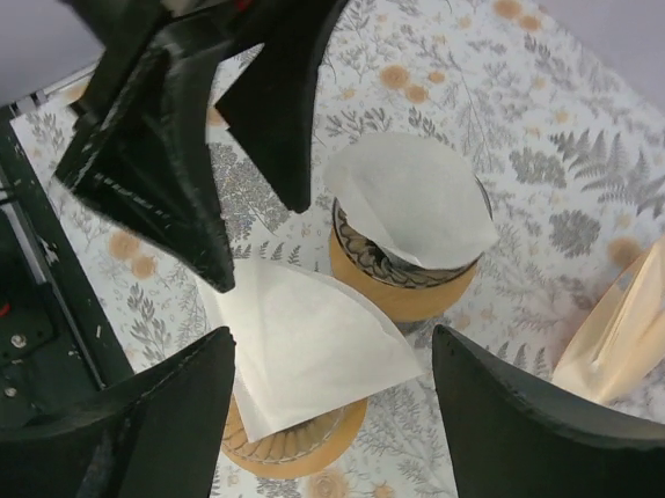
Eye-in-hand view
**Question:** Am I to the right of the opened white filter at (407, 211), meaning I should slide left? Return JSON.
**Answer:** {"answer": false}

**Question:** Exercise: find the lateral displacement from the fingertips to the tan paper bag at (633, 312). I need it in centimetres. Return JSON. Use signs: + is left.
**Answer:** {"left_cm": -25.6}

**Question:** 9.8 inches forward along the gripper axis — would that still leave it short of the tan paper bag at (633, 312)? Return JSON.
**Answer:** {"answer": false}

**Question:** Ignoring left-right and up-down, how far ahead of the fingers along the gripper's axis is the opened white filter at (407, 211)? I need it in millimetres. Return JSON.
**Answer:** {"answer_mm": 183}

